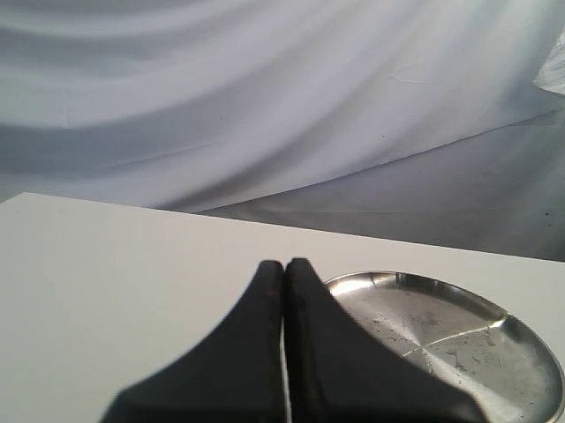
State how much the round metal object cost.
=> I can't tell its price from the photo.
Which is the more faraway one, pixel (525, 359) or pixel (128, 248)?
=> Pixel (128, 248)
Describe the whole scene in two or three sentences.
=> A round, shiny metal dish sits on a plain white surface, near the right side of the view. Dark gripper fingers reach in from the bottom and overlap the dish's left edge. A pale, wrinkled cloth hangs behind the surface as a backdrop.
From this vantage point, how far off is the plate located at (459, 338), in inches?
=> Around 19.0 inches
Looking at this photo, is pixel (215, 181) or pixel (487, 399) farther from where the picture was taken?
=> Pixel (215, 181)
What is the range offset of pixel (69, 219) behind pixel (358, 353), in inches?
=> Around 24.4 inches
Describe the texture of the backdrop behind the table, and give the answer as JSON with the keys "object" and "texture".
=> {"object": "cloth backdrop", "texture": "wrinkled, with soft folds"}
